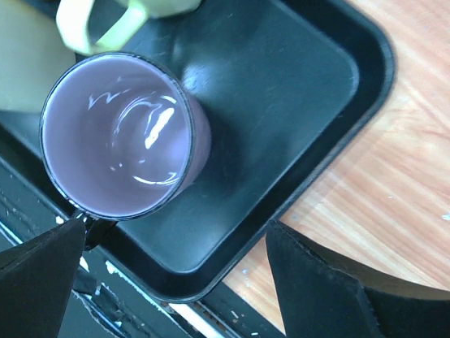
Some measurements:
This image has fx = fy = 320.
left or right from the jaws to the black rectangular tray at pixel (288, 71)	Right.
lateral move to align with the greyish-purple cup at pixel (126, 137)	4 cm to the left.
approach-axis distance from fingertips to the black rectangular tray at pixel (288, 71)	13 cm.
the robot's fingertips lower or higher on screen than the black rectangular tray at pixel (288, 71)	Lower.
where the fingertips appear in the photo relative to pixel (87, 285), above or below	Above.
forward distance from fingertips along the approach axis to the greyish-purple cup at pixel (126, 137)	11 cm.
